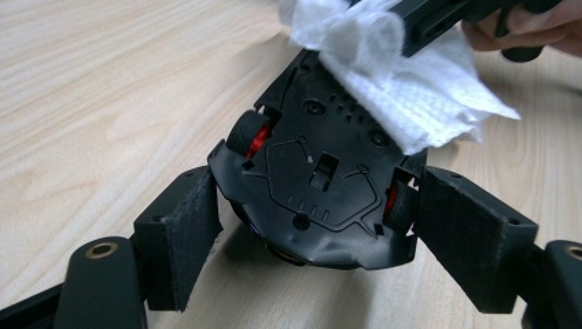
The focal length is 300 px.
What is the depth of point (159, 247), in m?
0.062
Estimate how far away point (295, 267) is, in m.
0.113
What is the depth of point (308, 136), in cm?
9.3
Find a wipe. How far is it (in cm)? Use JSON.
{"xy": [423, 93], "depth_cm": 12.2}
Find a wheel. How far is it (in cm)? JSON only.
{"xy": [249, 133], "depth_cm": 8.9}
